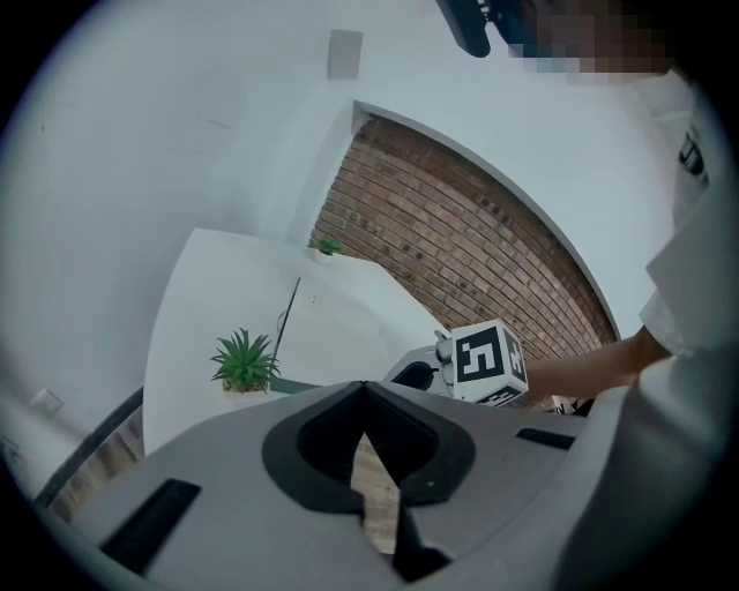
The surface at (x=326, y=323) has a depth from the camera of 34.2 centimeters.
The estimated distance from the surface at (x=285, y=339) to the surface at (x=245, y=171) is 66.6 centimeters.
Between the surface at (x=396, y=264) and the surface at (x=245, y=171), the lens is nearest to the surface at (x=245, y=171).
